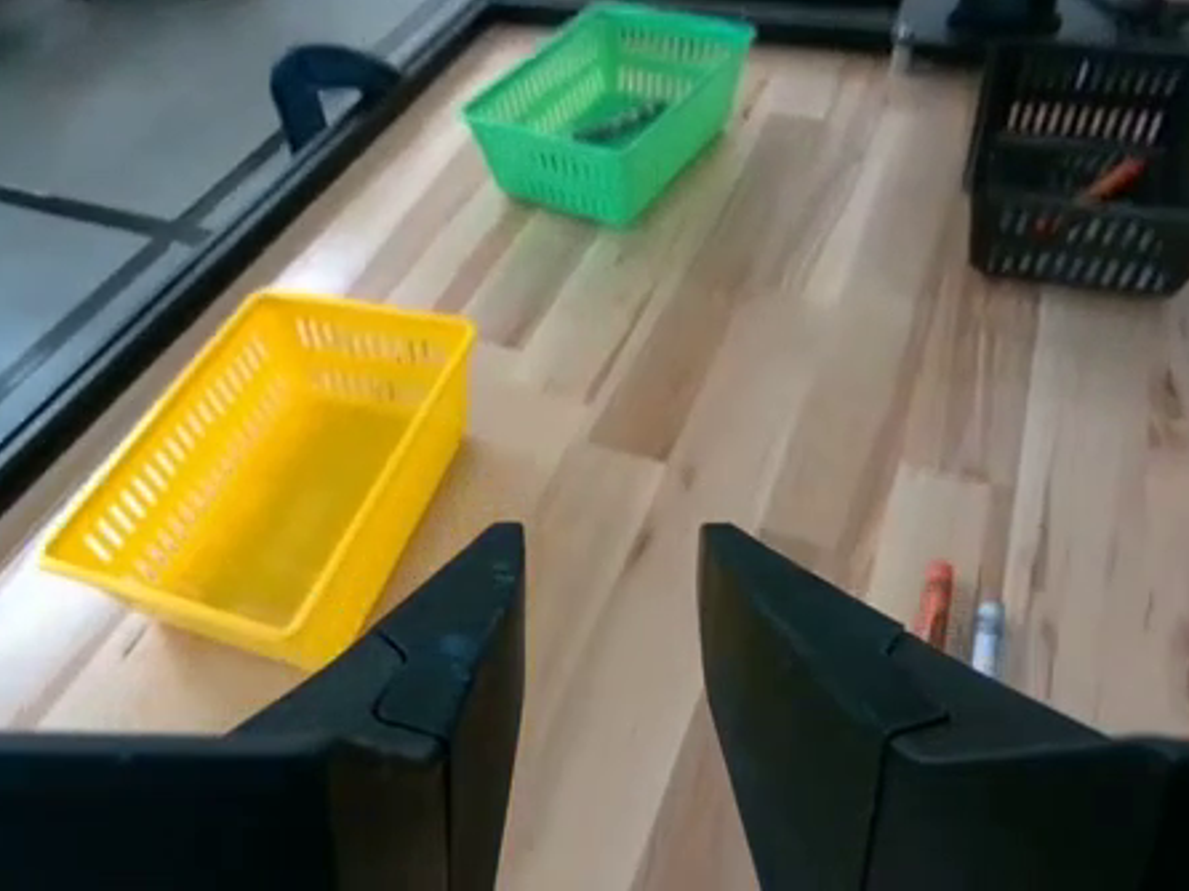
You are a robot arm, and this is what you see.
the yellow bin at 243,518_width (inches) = 5
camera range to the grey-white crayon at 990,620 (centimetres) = 29
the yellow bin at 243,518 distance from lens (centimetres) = 37
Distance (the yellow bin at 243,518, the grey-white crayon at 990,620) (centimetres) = 29
